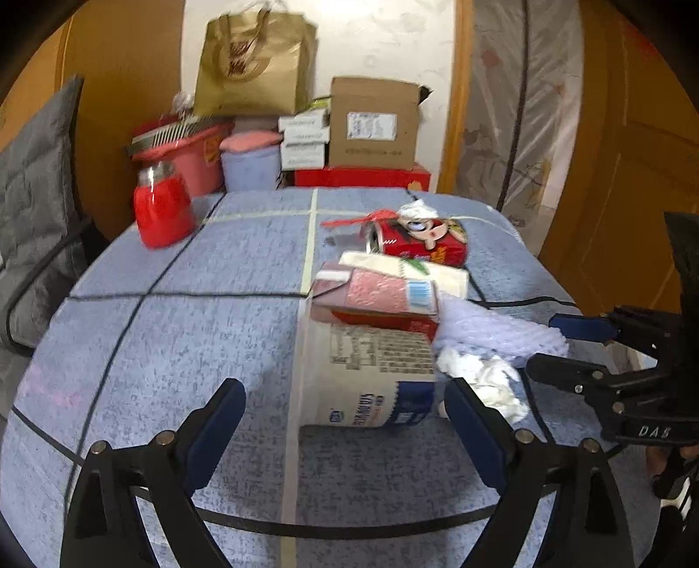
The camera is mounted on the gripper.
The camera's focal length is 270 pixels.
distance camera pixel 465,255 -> I'd say 22.8 cm.
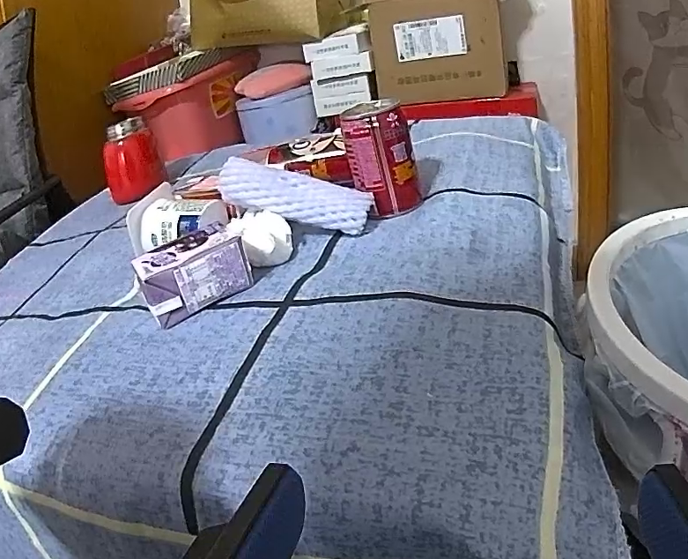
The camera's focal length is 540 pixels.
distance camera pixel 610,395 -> I'd say 23.5 cm.
